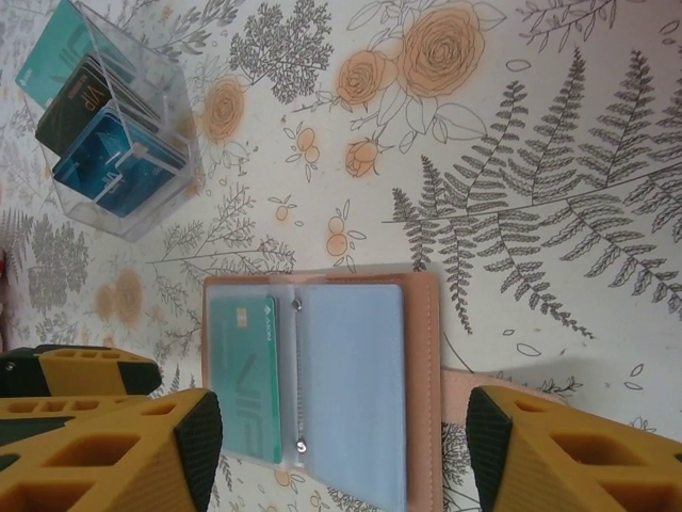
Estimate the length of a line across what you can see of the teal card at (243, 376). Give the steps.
Real size: about 8.7 cm
Edge pixels: (240, 298), (247, 455)
Apparent size = sqrt((247 - 240)^2 + (455 - 298)^2) = 157 px
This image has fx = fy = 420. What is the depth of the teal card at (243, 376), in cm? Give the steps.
Distance = focal length * real size / apparent size = 420 * 8.7 / 157 = 23.3 cm
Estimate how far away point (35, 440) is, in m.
0.069
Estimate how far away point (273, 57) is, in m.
0.243
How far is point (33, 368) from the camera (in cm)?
22.9
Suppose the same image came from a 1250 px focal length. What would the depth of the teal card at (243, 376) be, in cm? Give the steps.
Distance = focal length * real size / apparent size = 1250 * 8.7 / 157 = 69.3 cm
